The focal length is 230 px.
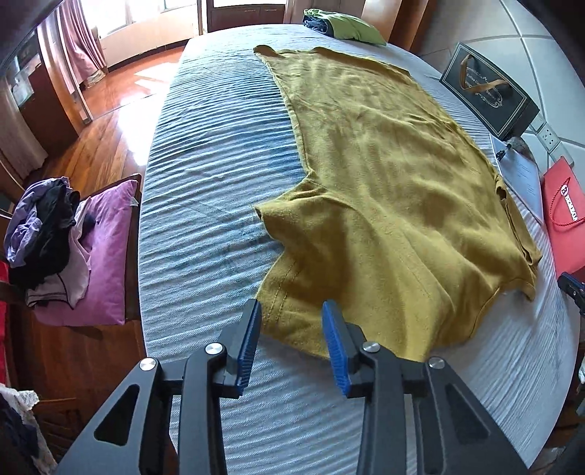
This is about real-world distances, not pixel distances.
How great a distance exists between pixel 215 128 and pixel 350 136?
5.80 inches

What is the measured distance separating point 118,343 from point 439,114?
1.298 metres

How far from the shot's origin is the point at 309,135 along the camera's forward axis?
0.211m

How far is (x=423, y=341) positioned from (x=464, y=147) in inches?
13.15

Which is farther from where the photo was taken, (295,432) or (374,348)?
(295,432)

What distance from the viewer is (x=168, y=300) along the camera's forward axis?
0.139 m

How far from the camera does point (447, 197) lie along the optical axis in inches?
7.75

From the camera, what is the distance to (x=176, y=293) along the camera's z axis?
0.466ft

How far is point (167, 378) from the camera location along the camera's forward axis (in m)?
0.062

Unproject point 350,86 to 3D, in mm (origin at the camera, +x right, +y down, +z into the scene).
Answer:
(95, -259, 282)

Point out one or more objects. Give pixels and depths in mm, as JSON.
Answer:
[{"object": "mustard-yellow shirt", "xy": [384, 190], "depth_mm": 191}]

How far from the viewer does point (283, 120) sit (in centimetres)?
22.6

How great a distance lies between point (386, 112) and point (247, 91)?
19.9cm

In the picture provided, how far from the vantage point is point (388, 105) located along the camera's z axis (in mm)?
272

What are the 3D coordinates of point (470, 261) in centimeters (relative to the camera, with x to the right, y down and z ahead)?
(17.3, 1.2, 16.5)

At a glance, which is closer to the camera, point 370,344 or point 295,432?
point 370,344

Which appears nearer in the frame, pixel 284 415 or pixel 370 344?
pixel 370 344

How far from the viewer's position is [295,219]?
0.143 metres
